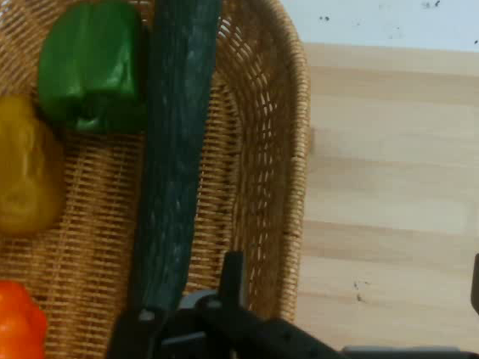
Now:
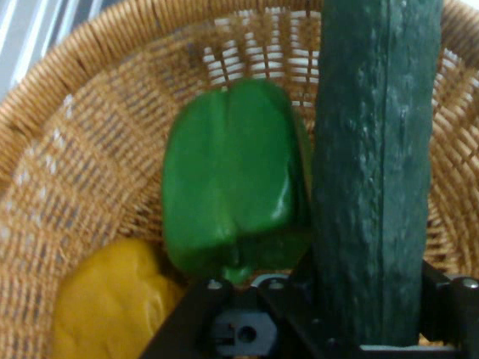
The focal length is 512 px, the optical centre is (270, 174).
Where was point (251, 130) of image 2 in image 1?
[103, 29]
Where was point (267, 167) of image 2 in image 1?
[108, 53]
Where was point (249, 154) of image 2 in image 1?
[99, 43]
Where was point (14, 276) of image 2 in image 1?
out of view
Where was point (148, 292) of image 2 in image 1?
[24, 125]
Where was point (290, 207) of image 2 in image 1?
[119, 79]
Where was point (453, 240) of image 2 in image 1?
[242, 128]
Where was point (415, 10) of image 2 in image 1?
out of view
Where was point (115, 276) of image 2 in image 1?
[4, 113]
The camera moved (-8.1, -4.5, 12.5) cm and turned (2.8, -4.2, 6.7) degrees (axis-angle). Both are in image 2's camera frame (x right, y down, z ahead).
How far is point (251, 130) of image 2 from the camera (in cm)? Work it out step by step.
Match in image 1: (103, 29)
Lens distortion: small
With the camera's turn undone = (103, 29) rotated by (-2.8, 4.2, -6.7) degrees = (132, 76)
Shift in x = 132 − 251 = -119 px
Pixels from centre = 132 − 270 = -138 px
Depth = (focal length × move right − pixels from centre × move ahead) ÷ shift = (512 × (-8.1) − (-138) × 12.5) ÷ (-119) = (-4147.2 − (-1725)) ÷ (-119) = -2422.2 ÷ (-119) = 20.4 cm
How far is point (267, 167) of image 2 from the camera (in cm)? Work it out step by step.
Match in image 1: (108, 53)
Lens distortion: small
With the camera's turn undone = (108, 53) rotated by (-2.8, 4.2, -6.7) degrees = (139, 98)
Shift in x = 139 − 267 = -128 px
Pixels from centre = 139 − 270 = -131 px
Depth = (focal length × move right − pixels from centre × move ahead) ÷ shift = (512 × (-8.1) − (-131) × 12.5) ÷ (-128) = (-4147.2 − (-1637.5)) ÷ (-128) = -2509.7 ÷ (-128) = 19.6 cm
